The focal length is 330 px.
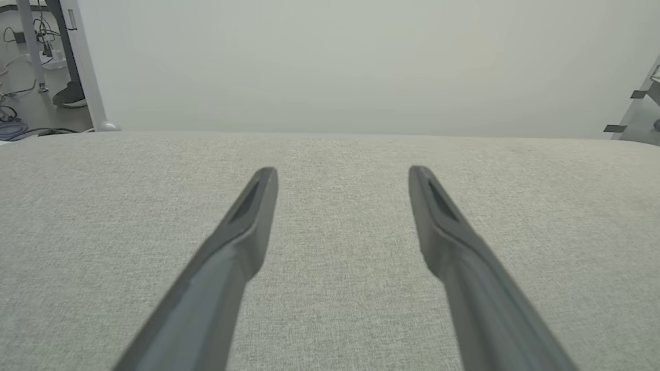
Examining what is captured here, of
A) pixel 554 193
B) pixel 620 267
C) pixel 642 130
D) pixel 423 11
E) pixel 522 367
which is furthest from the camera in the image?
pixel 642 130

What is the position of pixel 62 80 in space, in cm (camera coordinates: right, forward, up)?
(-117.9, 138.4, 45.9)

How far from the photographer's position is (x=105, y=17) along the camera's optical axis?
527 millimetres

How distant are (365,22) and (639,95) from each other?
698 mm

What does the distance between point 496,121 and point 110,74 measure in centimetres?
80.4

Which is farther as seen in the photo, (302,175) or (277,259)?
(302,175)

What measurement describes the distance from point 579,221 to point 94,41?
755 mm

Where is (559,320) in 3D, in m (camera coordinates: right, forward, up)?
(0.163, 0.241, -0.096)

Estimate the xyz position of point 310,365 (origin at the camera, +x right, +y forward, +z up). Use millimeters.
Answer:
(-12, 203, -105)

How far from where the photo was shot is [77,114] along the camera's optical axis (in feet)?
3.809

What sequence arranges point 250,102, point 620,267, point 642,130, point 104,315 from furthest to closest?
point 642,130 > point 250,102 > point 620,267 > point 104,315

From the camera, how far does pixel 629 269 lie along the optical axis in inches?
11.25

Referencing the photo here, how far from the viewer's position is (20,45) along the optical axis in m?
1.724

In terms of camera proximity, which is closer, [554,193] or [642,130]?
[554,193]

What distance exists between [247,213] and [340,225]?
0.686ft

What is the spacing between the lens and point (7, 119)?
107.9 centimetres

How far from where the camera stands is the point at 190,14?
21.17 inches

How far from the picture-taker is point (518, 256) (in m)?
0.283

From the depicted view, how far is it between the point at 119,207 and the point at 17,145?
0.223 m

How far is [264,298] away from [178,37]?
20.50 inches

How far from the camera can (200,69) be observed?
59.8cm

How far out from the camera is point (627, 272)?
0.283 m

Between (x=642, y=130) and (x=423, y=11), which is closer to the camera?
(x=423, y=11)
